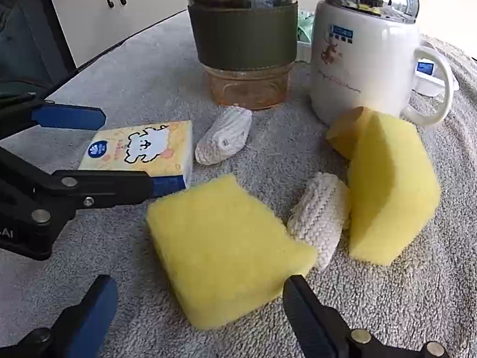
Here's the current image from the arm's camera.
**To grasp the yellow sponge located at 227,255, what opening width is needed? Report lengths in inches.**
2.2

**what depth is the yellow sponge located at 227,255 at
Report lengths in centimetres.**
11.9

